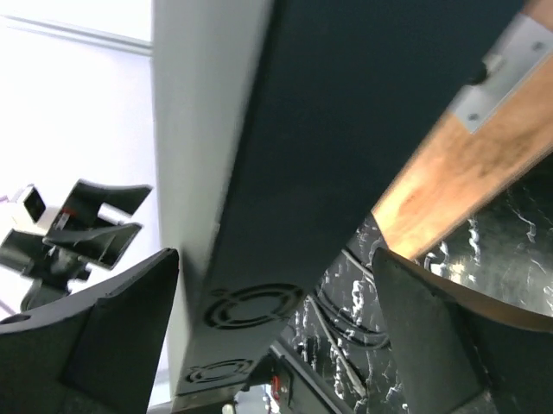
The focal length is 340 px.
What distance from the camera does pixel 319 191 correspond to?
7.8cm

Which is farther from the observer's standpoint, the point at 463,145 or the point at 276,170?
the point at 463,145

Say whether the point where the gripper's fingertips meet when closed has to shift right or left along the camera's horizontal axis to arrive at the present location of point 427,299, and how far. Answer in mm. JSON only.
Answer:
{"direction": "right", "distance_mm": 44}

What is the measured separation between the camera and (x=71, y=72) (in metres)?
0.84

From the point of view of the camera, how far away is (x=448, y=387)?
8.5 centimetres

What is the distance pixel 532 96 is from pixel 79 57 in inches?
37.52

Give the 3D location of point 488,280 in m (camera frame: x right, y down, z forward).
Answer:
(0.209, 0.070, 0.335)

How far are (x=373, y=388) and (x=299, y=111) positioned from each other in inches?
20.58

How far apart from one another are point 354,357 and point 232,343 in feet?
1.44

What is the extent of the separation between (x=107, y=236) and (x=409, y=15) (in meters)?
0.53

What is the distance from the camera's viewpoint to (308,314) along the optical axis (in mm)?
671

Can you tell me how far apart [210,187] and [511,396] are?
0.08m

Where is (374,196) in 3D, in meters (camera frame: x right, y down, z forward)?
(0.024, -0.004, 0.085)

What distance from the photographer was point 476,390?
0.240 ft

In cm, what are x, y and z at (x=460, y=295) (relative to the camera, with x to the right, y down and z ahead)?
(4.9, 2.3, 9.1)

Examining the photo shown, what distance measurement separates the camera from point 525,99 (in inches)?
11.71

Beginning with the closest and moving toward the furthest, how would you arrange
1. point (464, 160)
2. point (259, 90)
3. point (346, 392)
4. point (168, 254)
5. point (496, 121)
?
point (259, 90), point (168, 254), point (496, 121), point (464, 160), point (346, 392)

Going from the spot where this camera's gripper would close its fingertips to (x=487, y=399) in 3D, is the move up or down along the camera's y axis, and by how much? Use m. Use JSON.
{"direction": "down", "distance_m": 0.021}

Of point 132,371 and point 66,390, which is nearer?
point 66,390

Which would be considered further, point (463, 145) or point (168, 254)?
point (463, 145)

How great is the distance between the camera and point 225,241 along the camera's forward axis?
0.08 metres

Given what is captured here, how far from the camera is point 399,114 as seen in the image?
0.214ft

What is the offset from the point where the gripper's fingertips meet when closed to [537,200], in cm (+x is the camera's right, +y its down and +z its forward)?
(23.1, -2.8, 14.8)

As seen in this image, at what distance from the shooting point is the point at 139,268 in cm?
11.6

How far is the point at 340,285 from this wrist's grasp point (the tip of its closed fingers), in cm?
44.9

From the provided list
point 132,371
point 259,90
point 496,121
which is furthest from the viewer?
point 496,121
